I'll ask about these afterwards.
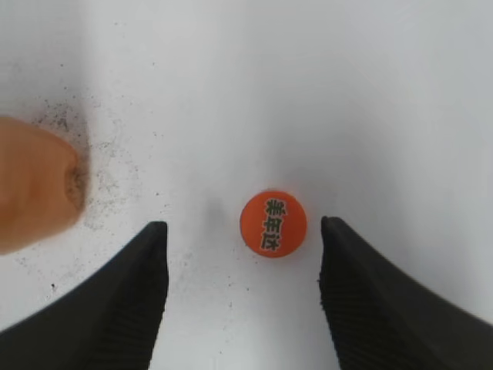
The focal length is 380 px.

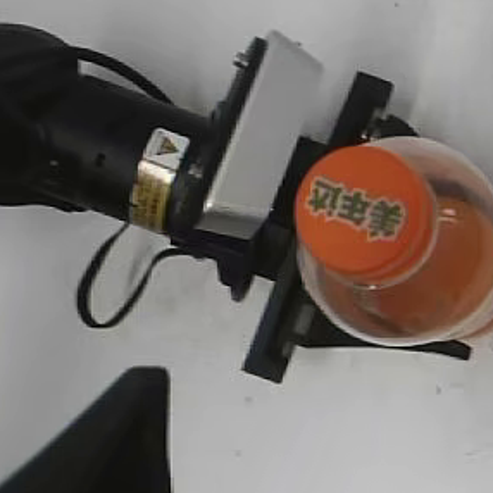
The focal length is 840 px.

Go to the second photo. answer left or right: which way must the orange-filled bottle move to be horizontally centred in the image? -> left
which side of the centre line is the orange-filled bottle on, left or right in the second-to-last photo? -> left
